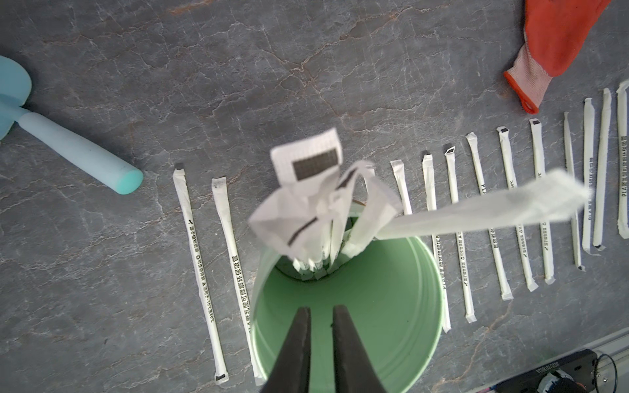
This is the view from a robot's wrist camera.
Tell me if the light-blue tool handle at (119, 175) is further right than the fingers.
No
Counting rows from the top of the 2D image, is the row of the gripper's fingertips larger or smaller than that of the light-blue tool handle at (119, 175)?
Larger
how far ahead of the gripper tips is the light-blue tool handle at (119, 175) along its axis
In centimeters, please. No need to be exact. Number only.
12
